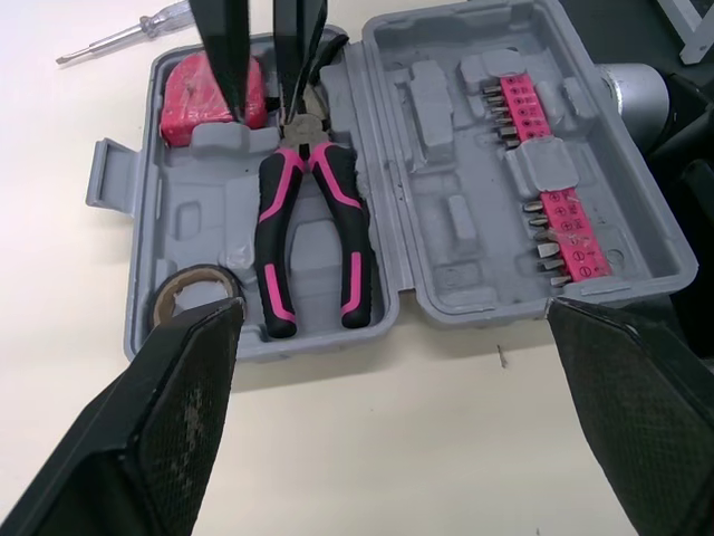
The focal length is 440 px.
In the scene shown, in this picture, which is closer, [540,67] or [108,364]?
[108,364]

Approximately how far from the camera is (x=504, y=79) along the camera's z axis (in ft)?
0.789

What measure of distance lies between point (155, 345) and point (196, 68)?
0.238 metres

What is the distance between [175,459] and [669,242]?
215 mm

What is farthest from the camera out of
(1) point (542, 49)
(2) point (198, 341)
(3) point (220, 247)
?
(1) point (542, 49)

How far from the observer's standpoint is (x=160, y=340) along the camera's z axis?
0.240 feet

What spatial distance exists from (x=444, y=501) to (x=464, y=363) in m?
0.056

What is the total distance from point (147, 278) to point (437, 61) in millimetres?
202

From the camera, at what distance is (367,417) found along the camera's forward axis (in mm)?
190

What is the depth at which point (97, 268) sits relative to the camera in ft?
0.775

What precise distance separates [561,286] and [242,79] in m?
0.160

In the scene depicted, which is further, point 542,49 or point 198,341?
point 542,49

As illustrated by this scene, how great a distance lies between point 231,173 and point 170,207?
0.037 m

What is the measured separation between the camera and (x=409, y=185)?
0.704 ft

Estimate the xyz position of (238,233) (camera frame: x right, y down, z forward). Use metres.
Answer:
(-0.061, -0.018, 0.220)

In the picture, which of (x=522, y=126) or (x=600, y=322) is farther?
(x=522, y=126)

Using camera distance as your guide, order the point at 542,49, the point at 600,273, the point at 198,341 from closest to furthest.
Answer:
the point at 198,341
the point at 600,273
the point at 542,49

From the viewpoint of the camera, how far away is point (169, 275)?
21.5 centimetres

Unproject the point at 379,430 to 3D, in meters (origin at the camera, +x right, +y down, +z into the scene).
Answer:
(0.009, 0.068, 0.187)

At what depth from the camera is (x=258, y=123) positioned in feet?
0.830

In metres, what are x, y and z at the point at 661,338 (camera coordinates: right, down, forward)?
(0.048, 0.011, 0.070)

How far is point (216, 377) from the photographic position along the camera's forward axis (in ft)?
0.269

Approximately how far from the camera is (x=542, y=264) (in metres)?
0.206
